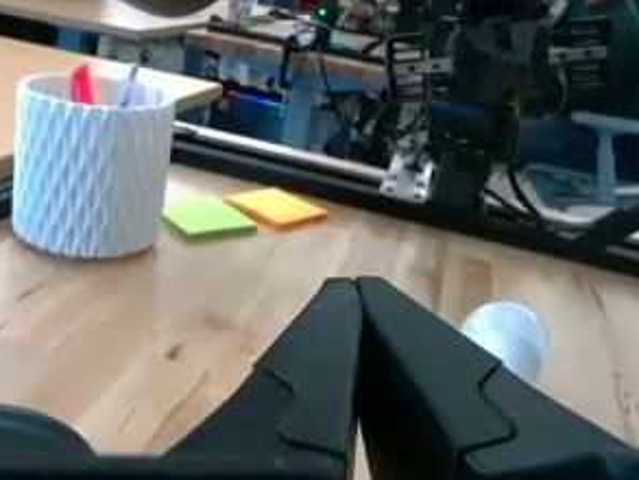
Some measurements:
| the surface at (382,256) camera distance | 66.0 centimeters |
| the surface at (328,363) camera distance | 7.6 centimeters |
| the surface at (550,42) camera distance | 57.7 centimeters |
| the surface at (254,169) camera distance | 79.3 centimeters |
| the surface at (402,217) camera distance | 76.6 centimeters |
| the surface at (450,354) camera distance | 8.0 centimeters |
